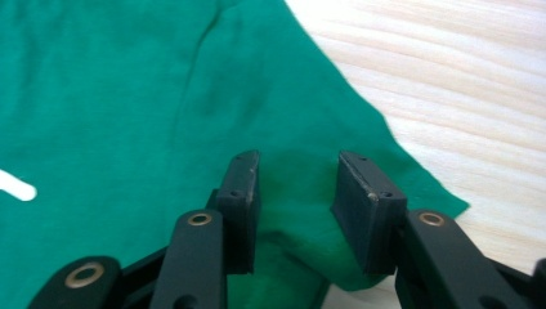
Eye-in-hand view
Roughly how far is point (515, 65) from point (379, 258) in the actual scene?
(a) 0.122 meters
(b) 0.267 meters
a

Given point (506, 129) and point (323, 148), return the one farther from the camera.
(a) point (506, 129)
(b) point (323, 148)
a

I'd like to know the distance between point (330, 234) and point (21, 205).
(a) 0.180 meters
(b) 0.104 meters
b

